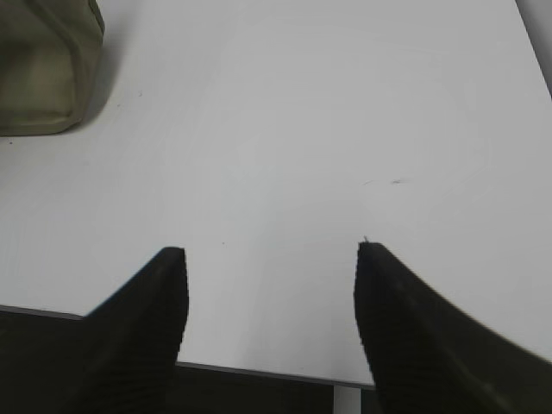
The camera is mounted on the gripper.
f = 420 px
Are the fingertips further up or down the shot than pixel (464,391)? up
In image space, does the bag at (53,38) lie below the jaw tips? no
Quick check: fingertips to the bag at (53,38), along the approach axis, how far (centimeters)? 28.8 cm
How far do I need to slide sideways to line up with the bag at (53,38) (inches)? 7.1 in left
